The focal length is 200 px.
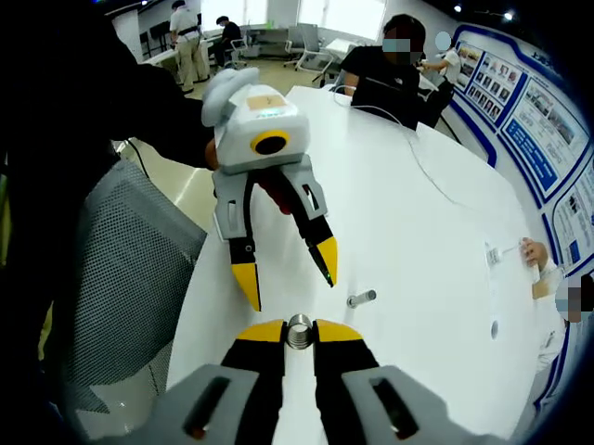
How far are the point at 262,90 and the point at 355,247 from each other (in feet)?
0.78

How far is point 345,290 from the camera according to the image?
0.817 feet

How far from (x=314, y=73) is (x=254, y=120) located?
11.830 feet

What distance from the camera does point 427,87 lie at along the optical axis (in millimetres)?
1253

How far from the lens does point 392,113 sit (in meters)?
0.48

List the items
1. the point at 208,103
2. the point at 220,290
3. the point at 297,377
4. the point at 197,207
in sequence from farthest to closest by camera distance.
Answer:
the point at 197,207, the point at 220,290, the point at 297,377, the point at 208,103

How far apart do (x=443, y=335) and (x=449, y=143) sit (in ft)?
2.21

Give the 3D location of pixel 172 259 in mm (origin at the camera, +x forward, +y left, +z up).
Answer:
(230, 179, -42)

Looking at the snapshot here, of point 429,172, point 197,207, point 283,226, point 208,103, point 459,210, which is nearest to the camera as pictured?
point 208,103

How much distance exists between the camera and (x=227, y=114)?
0.387 ft

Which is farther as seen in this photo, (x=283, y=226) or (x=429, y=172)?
(x=429, y=172)

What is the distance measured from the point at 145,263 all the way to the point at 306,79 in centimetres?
323.9

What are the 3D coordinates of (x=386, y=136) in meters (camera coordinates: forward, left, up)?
(0.445, -0.231, 0.248)

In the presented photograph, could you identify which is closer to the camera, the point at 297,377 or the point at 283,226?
the point at 297,377

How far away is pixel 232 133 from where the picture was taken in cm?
10.8

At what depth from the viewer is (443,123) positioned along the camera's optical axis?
2.43 metres

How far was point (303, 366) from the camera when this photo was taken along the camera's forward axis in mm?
196

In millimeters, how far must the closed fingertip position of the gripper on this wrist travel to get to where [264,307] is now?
118

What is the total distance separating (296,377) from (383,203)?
309 millimetres

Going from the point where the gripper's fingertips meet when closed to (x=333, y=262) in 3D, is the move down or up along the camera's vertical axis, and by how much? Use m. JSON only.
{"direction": "up", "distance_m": 0.030}

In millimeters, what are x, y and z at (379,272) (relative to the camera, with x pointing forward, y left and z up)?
(266, -116, -63)

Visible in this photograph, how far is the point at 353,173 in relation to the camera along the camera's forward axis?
13.95 inches

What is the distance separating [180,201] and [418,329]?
148.2 centimetres

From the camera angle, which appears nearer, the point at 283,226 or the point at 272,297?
the point at 272,297

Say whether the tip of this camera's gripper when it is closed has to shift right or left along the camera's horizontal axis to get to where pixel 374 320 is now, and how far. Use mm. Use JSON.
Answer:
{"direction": "right", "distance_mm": 97}

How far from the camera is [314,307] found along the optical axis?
0.23 meters

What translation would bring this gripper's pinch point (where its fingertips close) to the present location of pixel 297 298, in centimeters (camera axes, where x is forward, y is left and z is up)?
(11.2, 0.8, -2.7)
